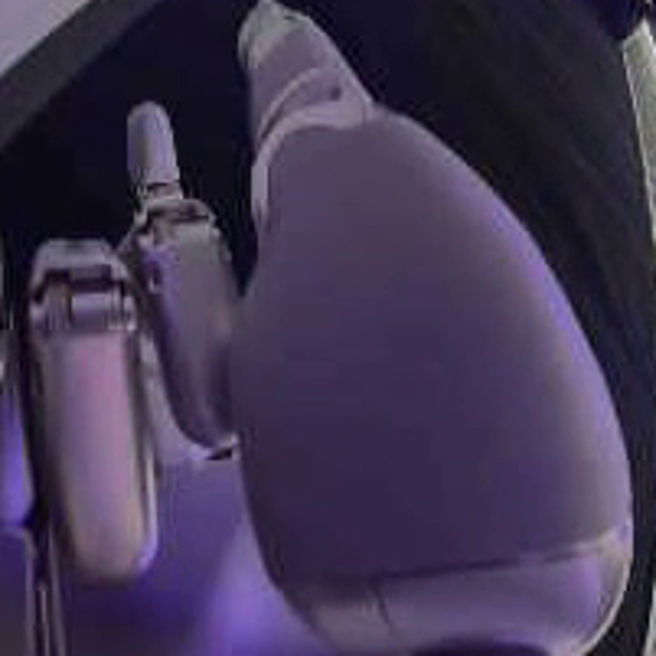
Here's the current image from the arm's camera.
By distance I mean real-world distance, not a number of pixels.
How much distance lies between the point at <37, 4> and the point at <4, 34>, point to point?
23 mm
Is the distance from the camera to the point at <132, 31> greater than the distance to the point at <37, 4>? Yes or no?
yes
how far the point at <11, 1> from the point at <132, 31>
179 mm
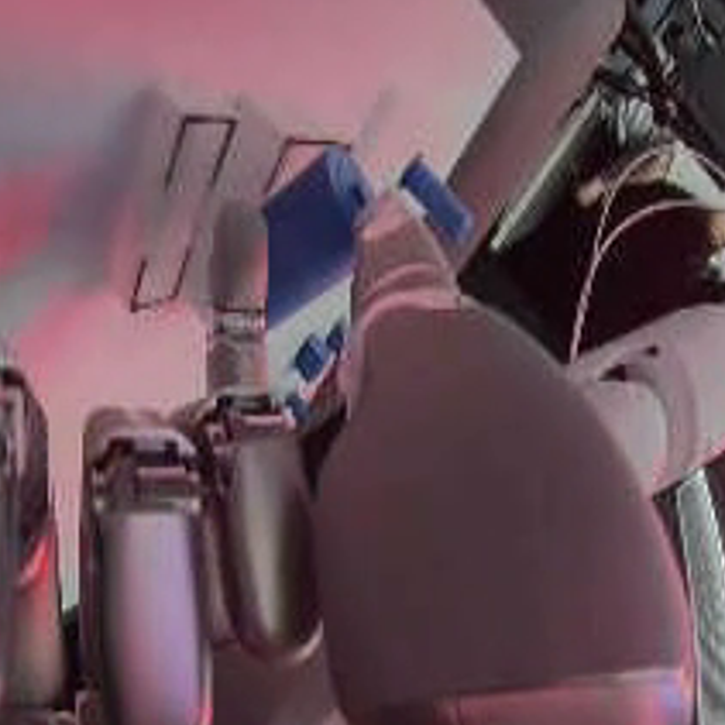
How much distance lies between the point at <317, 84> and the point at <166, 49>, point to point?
66 mm
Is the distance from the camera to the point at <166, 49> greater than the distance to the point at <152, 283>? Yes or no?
no
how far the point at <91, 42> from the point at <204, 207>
54 mm
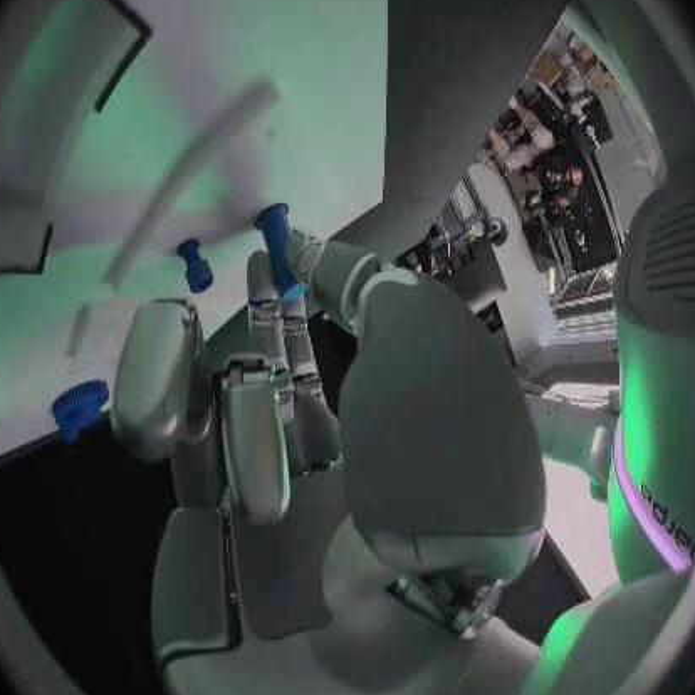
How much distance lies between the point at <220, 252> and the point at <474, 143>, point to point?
271 mm
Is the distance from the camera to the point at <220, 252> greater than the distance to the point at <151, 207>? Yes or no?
yes
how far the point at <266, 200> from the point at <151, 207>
61 mm
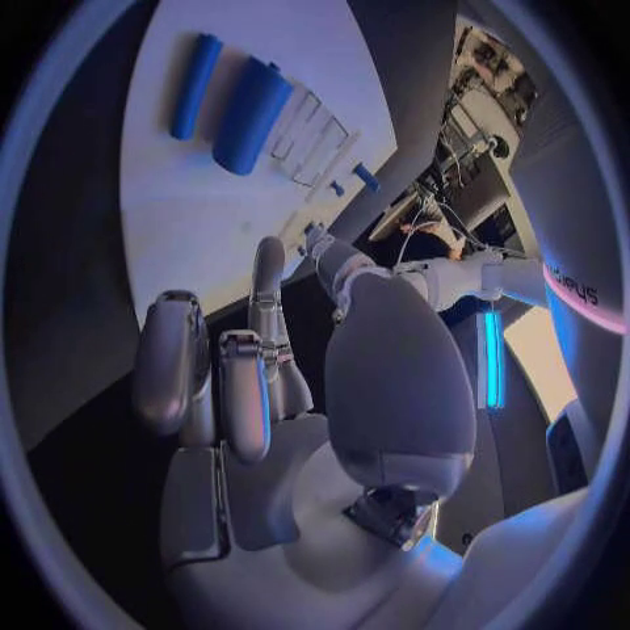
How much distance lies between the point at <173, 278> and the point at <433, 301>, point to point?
495 mm
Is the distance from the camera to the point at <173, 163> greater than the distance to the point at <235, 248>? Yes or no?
no
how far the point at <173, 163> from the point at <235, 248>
138 mm
